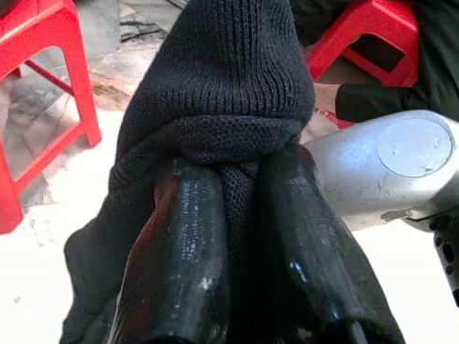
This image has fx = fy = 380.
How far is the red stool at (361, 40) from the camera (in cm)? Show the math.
Physical span: about 23.2 cm
Edge pixels: (319, 39), (417, 43)
Span in pixels = sqrt((417 - 319)^2 + (43 - 39)^2) = 98 px
Depth = focal length * physical span / span in pixels = 380 * 23.2 / 98 = 90.0 cm
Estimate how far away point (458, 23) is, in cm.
83.1
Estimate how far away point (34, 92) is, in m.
0.947
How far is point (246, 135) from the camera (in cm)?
7.8
